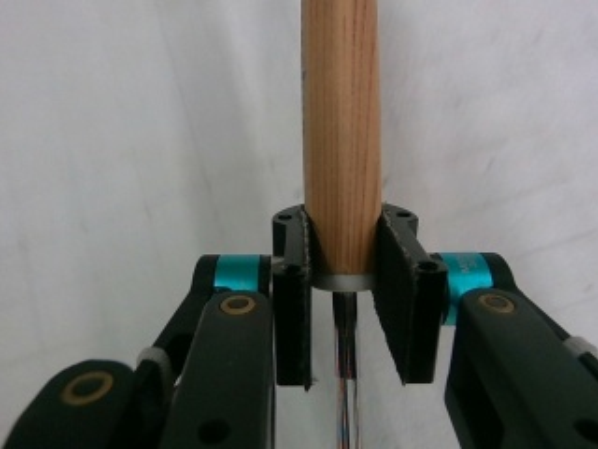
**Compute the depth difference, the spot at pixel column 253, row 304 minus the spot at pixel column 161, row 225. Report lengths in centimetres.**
roughly -7.1 centimetres

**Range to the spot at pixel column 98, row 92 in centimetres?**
roughly 14.9 centimetres

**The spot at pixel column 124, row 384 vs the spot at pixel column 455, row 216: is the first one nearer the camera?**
yes

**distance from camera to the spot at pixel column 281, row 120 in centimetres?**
roughly 14.2 centimetres

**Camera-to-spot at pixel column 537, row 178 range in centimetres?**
roughly 13.2 centimetres

